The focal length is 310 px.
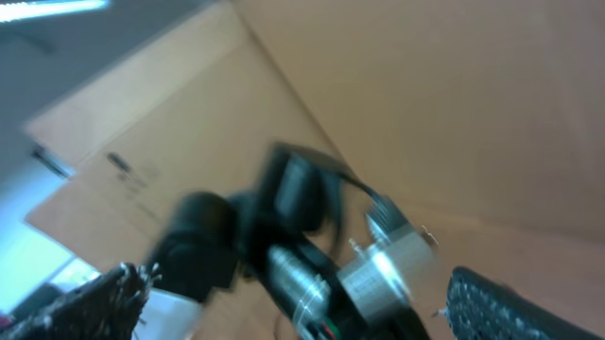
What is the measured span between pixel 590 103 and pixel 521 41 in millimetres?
119

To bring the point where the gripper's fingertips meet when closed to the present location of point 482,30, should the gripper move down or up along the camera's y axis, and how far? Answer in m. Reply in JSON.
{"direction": "up", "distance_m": 0.229}

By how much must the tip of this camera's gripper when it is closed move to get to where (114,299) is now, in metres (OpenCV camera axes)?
(-0.047, -0.001, -0.017)

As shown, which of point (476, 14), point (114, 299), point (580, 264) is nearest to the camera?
point (114, 299)

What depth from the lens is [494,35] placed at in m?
0.421

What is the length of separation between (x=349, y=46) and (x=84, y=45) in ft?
14.313

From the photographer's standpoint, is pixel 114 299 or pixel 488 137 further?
pixel 488 137

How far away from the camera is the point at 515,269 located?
0.590 m

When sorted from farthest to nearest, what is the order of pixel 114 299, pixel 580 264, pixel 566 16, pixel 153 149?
1. pixel 153 149
2. pixel 580 264
3. pixel 566 16
4. pixel 114 299

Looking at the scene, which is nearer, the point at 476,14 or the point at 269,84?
the point at 476,14

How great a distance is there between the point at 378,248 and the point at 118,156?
0.947 metres

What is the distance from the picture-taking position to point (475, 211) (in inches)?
28.46

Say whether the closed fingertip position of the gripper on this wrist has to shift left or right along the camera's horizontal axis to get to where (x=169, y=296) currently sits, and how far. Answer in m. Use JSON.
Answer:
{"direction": "left", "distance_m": 0.096}

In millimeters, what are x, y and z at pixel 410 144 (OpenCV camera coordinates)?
(262, -58, 723)

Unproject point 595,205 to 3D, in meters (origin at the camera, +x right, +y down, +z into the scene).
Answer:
(0.476, 0.059, 0.490)

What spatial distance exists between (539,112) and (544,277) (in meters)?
0.309

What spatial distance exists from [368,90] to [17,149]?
4.420m

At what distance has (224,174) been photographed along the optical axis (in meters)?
1.024

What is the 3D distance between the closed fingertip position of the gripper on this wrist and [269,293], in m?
0.159

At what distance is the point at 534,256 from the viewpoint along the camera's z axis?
58.8cm

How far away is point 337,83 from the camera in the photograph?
2.540 ft

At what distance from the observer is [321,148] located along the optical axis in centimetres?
115.7

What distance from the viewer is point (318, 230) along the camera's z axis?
0.791 ft

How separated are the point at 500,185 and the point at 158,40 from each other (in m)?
1.015

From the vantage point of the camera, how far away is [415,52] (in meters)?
0.538

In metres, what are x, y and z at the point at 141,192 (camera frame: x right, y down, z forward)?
(-0.481, 0.072, 0.926)
